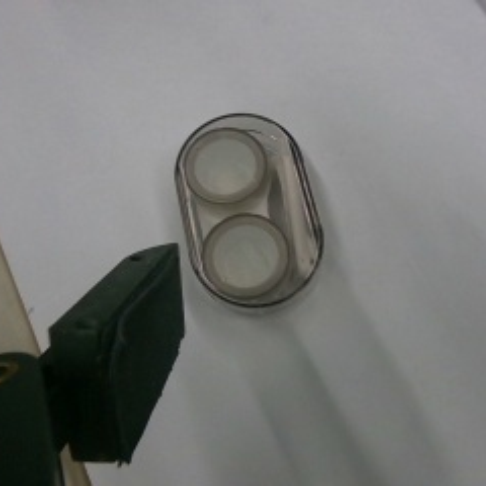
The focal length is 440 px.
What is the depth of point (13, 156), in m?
0.159
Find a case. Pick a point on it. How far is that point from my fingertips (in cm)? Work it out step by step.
Where the fingertips would meet: pixel (335, 268), depth ≈ 11.2 cm
Case: pixel (248, 209), depth ≈ 13.8 cm
Forward = object depth - fingertip depth = 13.8 - 11.2 = 2.6 cm
Right of the fingertips ≈ -2.5 cm
Down from the fingertips ≈ -1.7 cm
Straight-line distance = √(forward² + right² + down²) = √(2.6² + (-2.5)² + (-1.7)²) = 4.0 cm
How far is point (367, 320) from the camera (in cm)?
14.4
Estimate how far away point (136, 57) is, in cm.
17.1
